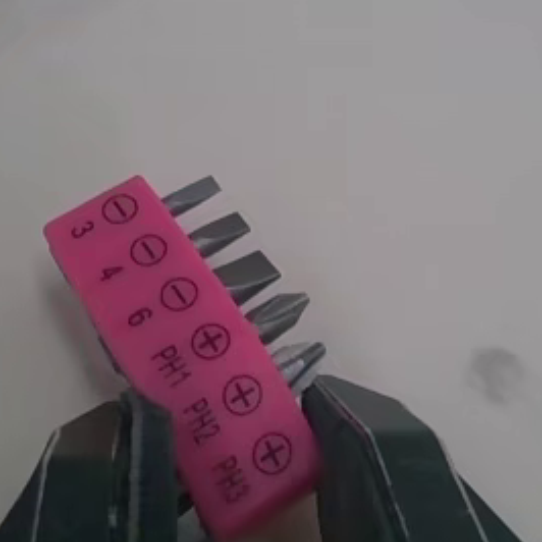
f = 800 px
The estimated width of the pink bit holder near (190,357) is 0.6 in.
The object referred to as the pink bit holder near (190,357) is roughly 1.8 in long.
